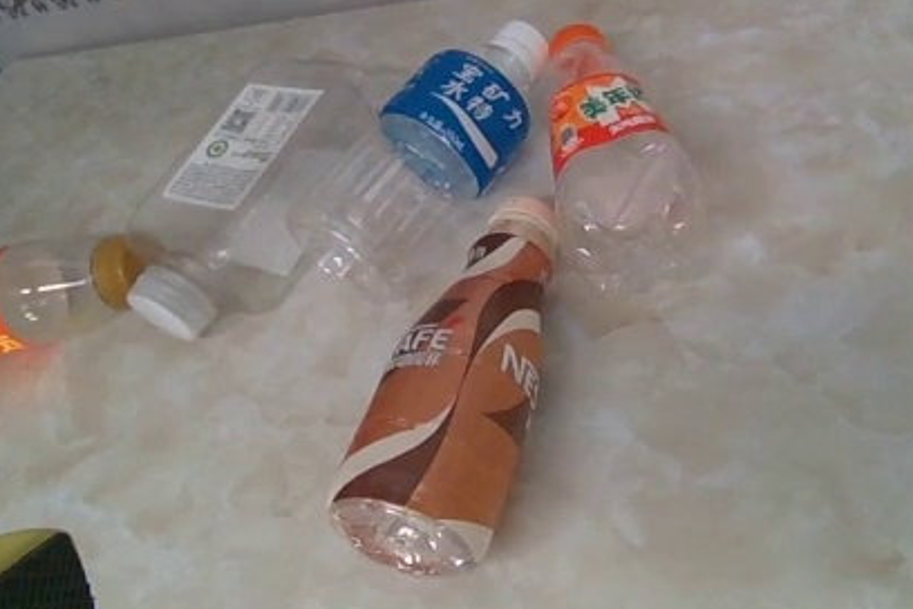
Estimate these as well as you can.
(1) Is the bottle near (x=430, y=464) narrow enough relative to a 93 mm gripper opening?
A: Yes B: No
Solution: A
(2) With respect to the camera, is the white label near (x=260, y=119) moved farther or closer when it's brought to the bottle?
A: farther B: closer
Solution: B
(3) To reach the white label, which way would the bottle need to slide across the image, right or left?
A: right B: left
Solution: B
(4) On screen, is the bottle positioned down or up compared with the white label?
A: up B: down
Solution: B
